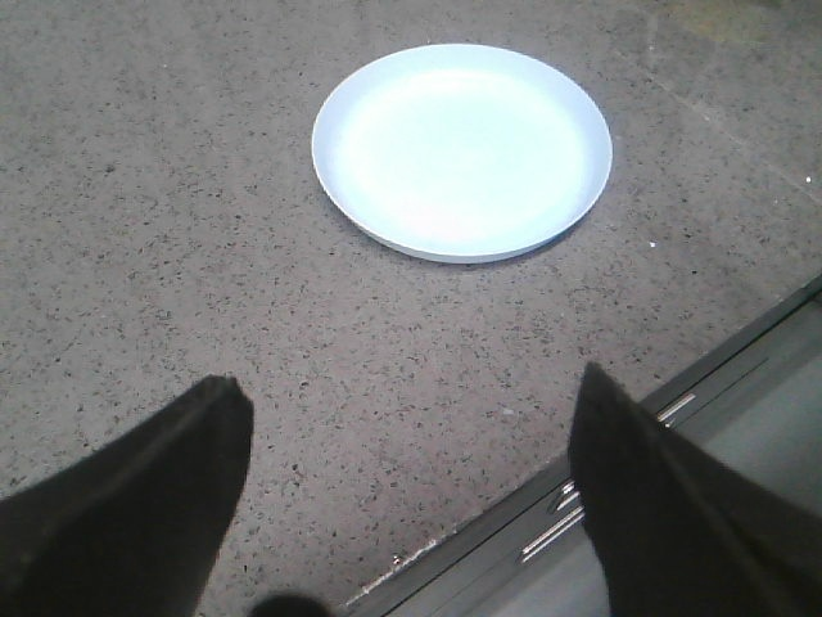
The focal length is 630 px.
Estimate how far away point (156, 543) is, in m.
0.084
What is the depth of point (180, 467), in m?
0.090
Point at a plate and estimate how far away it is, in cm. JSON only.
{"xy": [460, 153], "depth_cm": 40.2}
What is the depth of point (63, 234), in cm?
37.2
